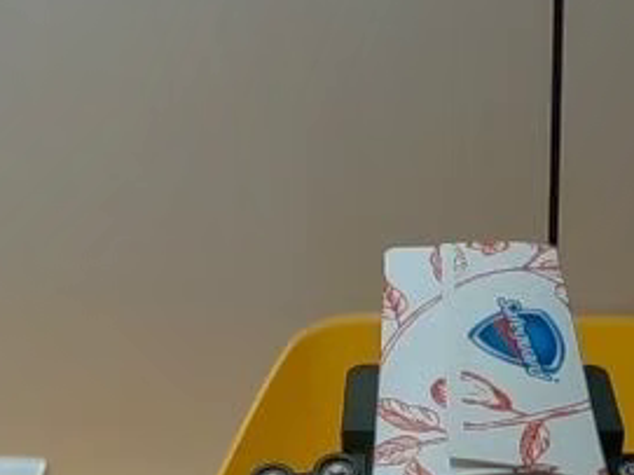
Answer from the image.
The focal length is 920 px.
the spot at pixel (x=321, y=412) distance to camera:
42.7 centimeters
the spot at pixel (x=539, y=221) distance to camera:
39.9 centimeters
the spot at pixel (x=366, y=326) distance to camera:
42.4 centimeters
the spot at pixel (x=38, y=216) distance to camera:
43.1 centimeters
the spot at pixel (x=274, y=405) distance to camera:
37.9 centimeters
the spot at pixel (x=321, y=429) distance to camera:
42.7 centimeters
